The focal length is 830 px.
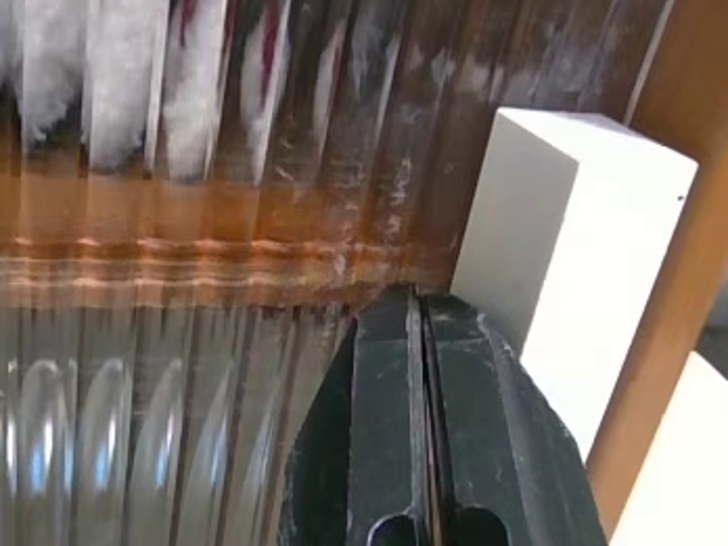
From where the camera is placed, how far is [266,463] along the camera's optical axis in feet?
0.460

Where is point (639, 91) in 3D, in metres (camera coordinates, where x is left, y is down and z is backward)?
(-0.040, -0.026, -0.121)

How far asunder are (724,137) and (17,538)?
13.4 cm

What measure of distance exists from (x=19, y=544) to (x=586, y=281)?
105 millimetres

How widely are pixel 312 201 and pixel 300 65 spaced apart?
0.021 metres

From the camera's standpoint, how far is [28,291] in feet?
0.388

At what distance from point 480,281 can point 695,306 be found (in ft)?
0.114

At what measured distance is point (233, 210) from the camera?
4.82 inches

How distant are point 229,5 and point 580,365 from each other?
6.6cm

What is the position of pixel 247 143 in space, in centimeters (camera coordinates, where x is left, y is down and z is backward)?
(1.7, -1.8, -11.6)

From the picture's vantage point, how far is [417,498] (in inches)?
2.91

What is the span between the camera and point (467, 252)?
12.1 cm

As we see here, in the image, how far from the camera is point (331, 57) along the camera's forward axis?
0.367ft

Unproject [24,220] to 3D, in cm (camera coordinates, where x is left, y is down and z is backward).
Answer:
(4.8, -0.7, -11.3)

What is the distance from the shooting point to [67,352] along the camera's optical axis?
0.129m

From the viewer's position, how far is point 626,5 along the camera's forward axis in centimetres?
11.5

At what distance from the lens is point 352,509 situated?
0.238ft

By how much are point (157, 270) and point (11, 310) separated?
22 millimetres
